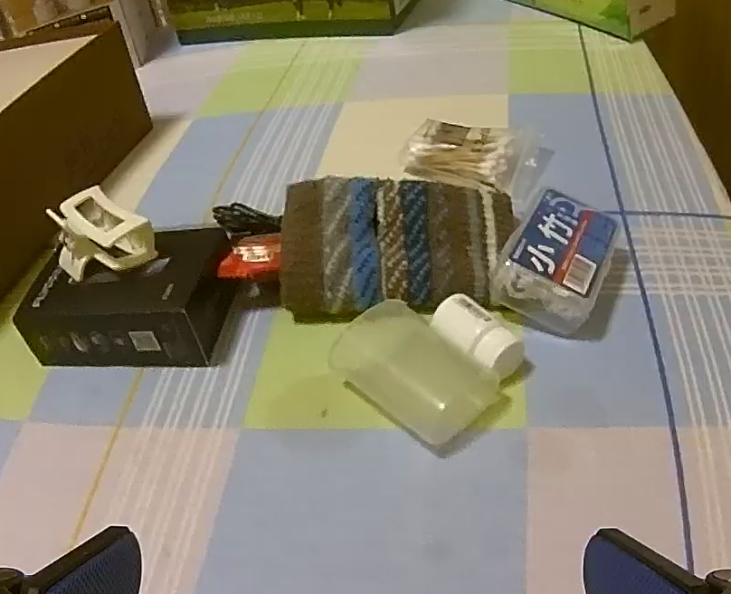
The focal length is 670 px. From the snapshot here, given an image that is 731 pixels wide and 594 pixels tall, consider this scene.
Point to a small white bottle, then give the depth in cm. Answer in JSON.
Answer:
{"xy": [479, 334], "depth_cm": 34.0}

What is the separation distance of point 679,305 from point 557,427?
11.7cm

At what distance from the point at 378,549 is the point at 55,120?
1.344ft

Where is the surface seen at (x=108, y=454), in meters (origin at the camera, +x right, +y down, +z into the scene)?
(-0.140, 0.083, 0.343)

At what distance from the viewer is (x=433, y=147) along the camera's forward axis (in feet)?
1.54

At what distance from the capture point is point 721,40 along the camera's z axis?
0.75 m

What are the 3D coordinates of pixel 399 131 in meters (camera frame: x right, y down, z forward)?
(0.027, -0.133, 0.536)

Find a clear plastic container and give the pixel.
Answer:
(420, 379)

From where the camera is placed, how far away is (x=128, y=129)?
0.57m

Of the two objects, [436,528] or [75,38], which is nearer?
[436,528]

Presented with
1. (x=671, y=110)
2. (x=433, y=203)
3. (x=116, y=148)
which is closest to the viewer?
(x=433, y=203)

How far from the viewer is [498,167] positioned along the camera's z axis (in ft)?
1.49

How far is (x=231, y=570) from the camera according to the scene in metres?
0.28

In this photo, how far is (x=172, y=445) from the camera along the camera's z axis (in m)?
0.34

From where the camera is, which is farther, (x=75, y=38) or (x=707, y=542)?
(x=75, y=38)

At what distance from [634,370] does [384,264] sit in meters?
0.15

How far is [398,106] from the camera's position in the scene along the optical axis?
0.57 metres

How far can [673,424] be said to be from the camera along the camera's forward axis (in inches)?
12.11

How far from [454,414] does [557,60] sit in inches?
16.58
